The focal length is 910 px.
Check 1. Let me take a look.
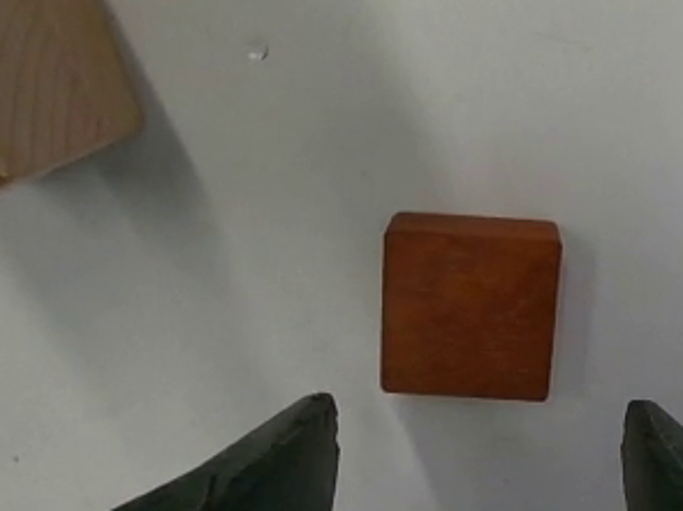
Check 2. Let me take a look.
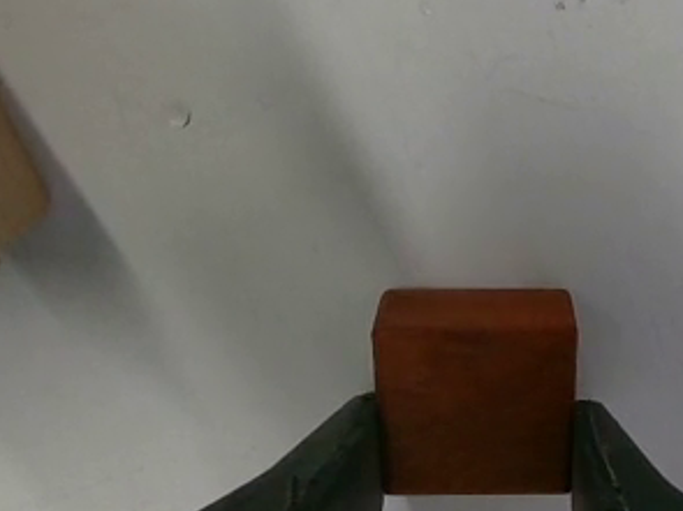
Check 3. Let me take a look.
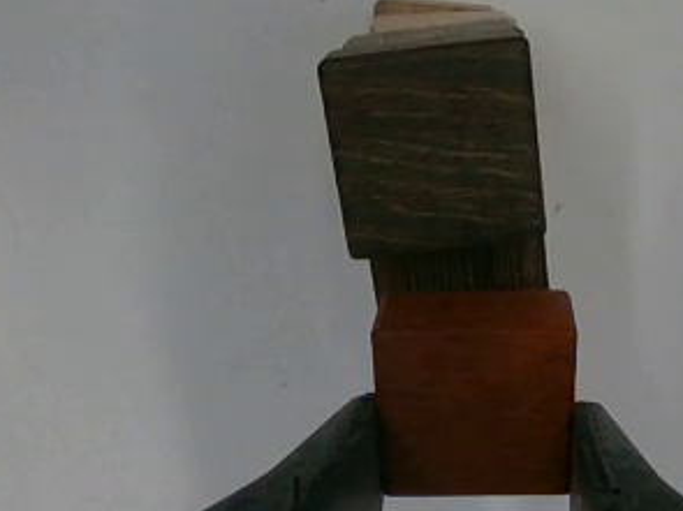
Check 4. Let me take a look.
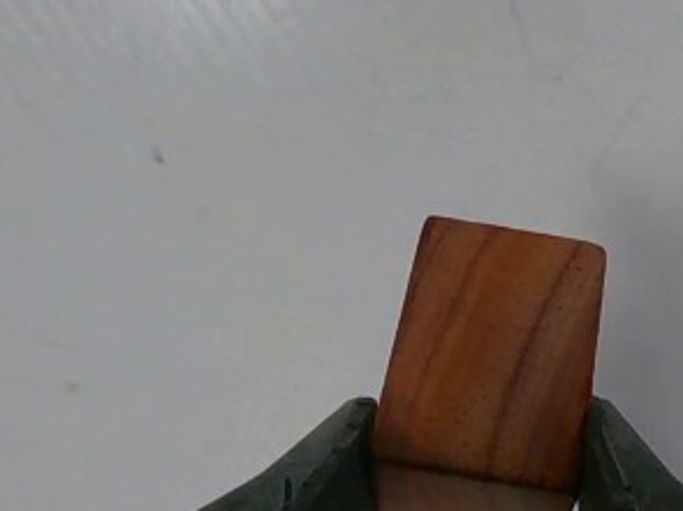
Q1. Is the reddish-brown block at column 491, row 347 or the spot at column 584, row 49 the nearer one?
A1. The reddish-brown block at column 491, row 347.

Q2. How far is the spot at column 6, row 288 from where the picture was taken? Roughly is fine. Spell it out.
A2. Twenty-five centimetres.

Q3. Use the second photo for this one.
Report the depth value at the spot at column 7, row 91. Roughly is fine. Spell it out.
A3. Fourteen centimetres.

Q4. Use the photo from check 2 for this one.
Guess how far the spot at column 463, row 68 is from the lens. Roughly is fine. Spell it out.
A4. Thirteen centimetres.

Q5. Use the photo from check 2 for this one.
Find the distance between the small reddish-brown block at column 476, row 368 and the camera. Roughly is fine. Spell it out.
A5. Thirteen centimetres.

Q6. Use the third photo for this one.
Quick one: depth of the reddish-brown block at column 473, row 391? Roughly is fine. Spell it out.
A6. Thirteen centimetres.

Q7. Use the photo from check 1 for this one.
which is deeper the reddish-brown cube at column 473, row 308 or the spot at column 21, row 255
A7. The spot at column 21, row 255.

